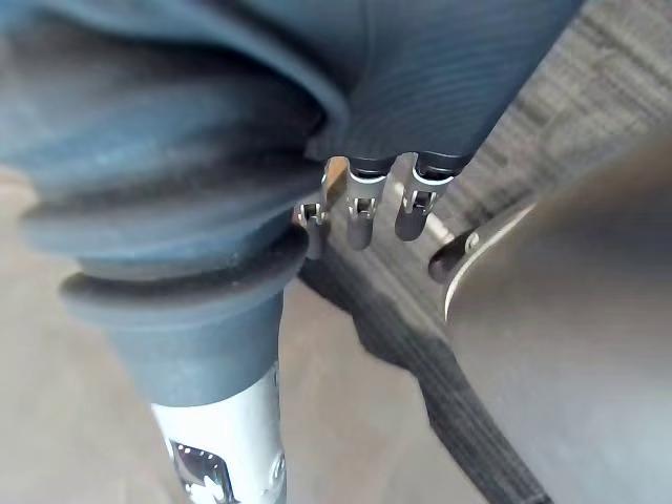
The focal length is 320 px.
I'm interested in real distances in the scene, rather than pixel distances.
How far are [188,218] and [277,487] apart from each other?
8.2 centimetres

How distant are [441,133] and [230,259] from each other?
0.064m

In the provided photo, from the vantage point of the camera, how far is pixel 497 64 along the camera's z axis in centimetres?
6.3

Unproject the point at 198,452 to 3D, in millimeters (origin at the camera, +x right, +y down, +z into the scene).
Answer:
(-30, 43, 73)

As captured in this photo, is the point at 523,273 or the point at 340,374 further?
the point at 340,374

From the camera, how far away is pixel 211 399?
0.067 meters

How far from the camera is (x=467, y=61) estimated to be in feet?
0.203

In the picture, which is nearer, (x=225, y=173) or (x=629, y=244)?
(x=225, y=173)

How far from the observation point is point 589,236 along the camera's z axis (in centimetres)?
12.2

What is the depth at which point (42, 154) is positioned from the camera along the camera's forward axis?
0.045 m

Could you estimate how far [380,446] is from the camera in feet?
1.024

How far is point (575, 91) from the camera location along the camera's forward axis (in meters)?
0.461

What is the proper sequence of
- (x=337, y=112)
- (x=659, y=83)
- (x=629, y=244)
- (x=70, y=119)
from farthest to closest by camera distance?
(x=659, y=83), (x=629, y=244), (x=337, y=112), (x=70, y=119)

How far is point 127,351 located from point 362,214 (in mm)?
139

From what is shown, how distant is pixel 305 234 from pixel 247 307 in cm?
2.2

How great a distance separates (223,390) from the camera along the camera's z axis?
2.66 inches

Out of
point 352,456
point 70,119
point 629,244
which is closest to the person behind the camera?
point 70,119

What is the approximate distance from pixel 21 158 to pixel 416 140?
0.082m

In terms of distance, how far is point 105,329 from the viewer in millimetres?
60

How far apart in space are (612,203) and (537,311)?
0.164ft

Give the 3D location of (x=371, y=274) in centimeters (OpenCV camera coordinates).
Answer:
(8.6, 2.0, 63.5)

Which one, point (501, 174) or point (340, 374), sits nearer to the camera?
point (340, 374)

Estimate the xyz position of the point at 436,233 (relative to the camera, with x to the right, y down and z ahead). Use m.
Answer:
(0.190, -0.054, 0.557)
